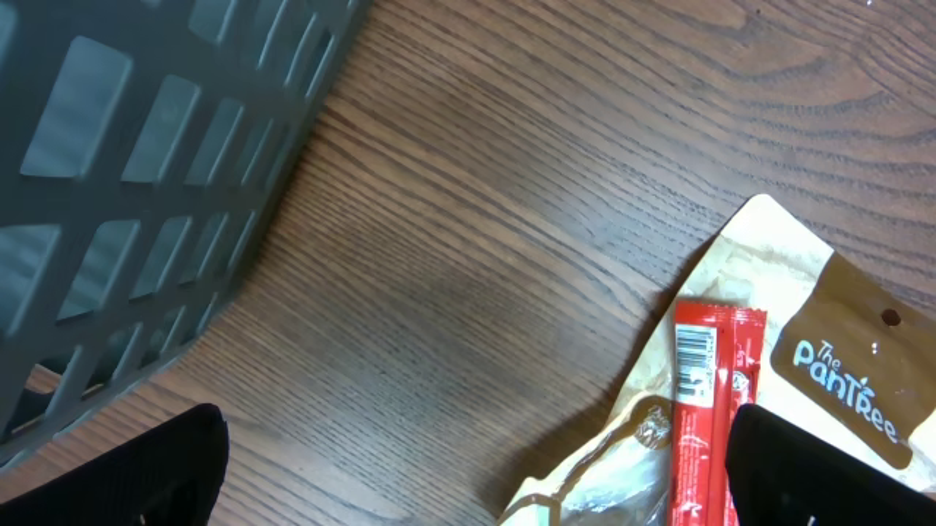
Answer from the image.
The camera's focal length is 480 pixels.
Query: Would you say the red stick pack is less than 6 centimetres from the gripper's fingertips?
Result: Nope
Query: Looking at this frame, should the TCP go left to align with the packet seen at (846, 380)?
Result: Nope
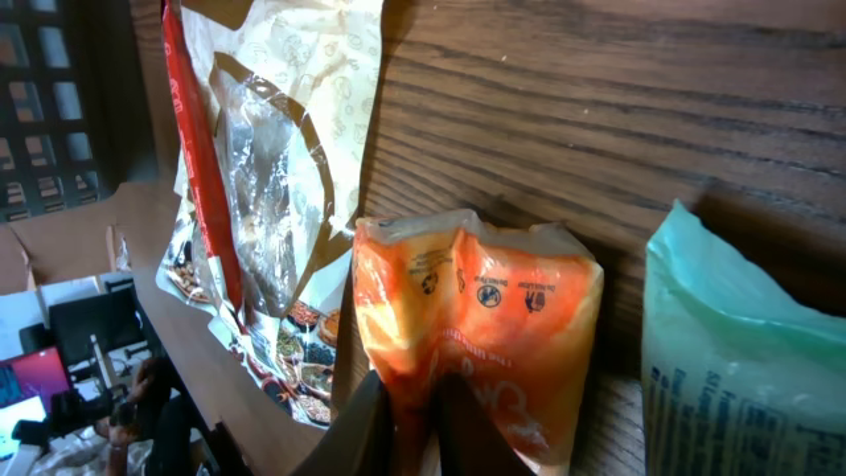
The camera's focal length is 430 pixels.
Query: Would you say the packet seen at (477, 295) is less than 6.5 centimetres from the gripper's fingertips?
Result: Yep
